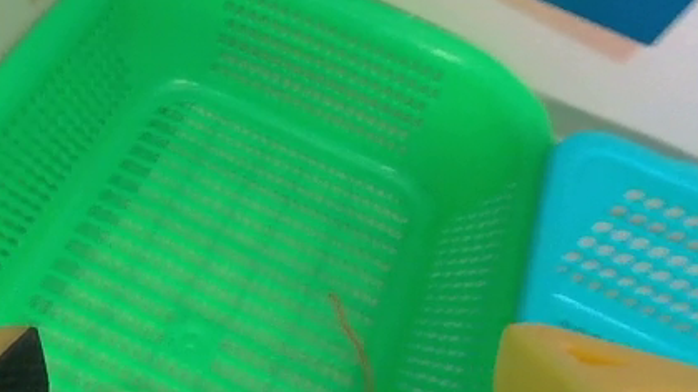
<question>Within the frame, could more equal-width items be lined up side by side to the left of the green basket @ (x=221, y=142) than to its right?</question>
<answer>no</answer>
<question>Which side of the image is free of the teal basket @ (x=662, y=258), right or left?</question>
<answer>left</answer>
